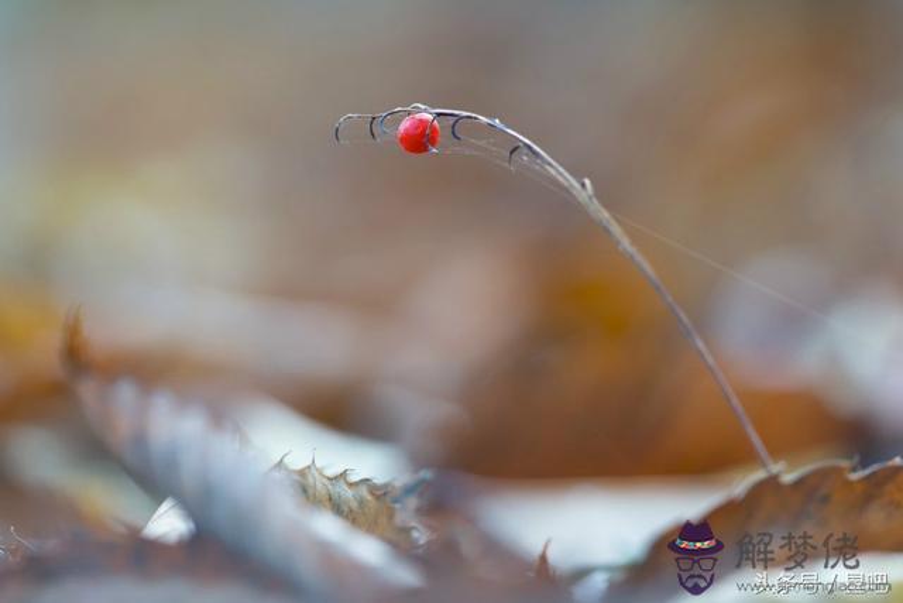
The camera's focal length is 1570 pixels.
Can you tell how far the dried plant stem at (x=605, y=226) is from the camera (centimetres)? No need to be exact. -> 28 cm or so.
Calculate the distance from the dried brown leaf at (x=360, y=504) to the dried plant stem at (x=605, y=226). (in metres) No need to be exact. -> ~0.07 m
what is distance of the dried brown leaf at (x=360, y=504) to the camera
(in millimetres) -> The depth is 263 mm.
